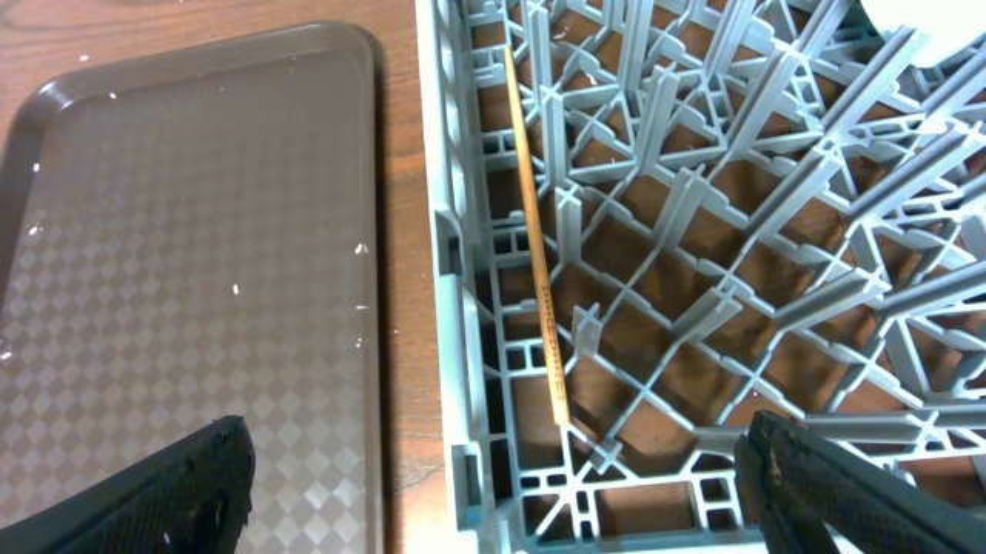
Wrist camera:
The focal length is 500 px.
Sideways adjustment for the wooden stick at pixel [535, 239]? 2.5 centimeters right
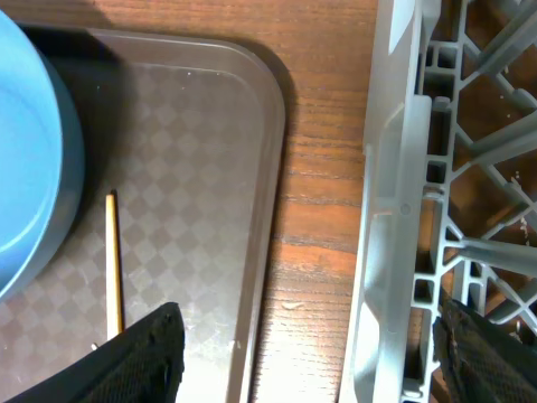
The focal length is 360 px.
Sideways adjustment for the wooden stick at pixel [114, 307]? 12.0 centimeters left
